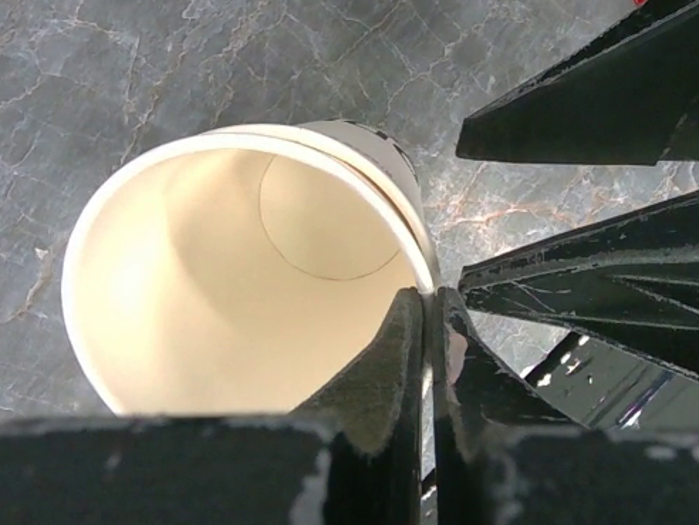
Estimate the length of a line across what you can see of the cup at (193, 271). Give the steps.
Real size ≈ 8.5 cm
Edge pixels: (63, 279), (435, 259)
Size in the image = √((435 − 63)² + (279 − 259)²) = 373 px
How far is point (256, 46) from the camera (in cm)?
27.2
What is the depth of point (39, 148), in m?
0.253
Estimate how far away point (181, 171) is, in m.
0.154
